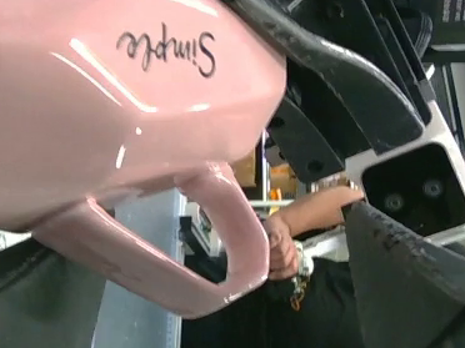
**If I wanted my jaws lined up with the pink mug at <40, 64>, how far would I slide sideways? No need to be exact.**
3 centimetres left

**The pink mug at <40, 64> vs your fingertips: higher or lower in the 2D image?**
higher

